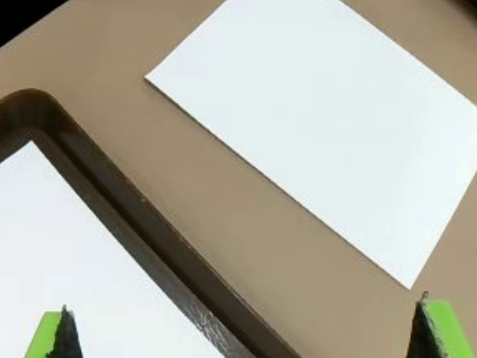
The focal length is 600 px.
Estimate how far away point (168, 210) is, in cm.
48.4
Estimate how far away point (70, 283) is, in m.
0.439
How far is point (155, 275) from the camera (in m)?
0.455
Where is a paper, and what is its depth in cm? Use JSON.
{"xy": [324, 105], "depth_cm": 55.4}
